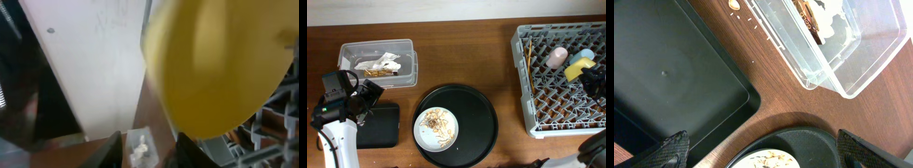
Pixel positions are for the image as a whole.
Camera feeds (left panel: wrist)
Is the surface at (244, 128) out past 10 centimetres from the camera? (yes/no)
Yes.
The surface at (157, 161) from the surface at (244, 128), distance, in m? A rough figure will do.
0.60 metres.
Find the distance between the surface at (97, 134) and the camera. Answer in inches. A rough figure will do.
47 inches.
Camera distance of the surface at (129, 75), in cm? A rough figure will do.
72 centimetres.
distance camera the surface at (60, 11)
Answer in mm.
402 millimetres.
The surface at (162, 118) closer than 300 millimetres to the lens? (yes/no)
No.
